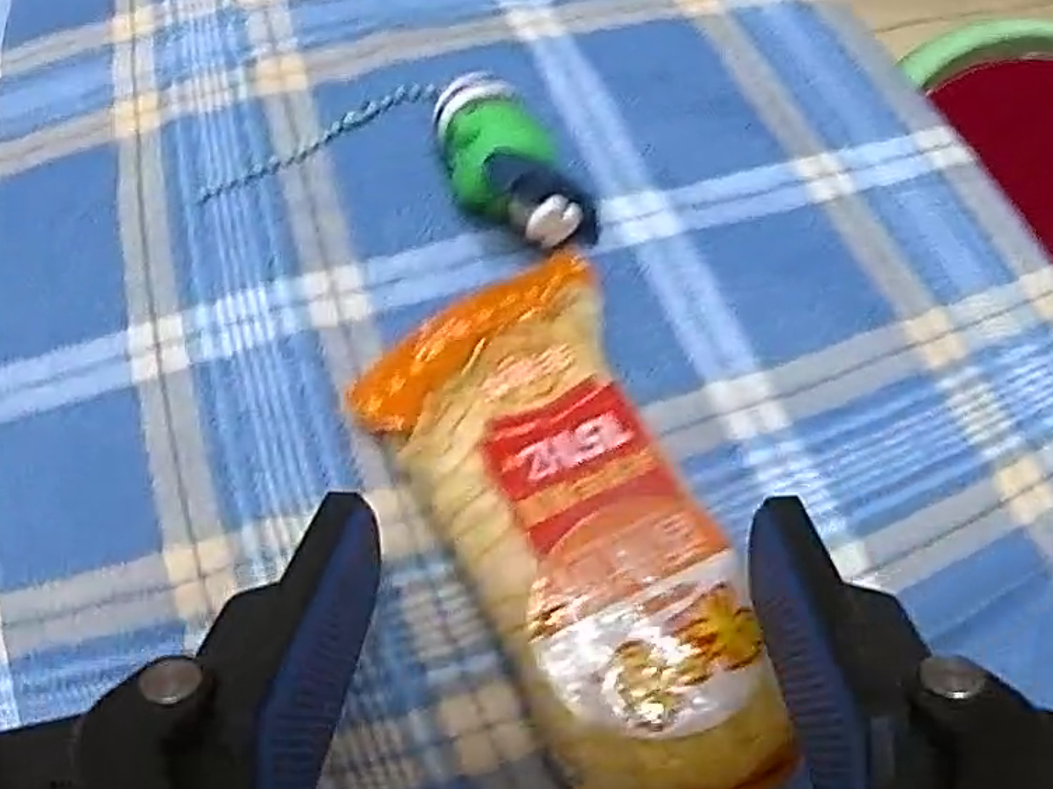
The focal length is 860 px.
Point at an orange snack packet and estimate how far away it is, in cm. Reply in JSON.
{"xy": [611, 589], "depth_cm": 11.8}
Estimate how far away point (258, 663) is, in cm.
8.0
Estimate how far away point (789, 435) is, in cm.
15.8
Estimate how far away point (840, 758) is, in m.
0.075
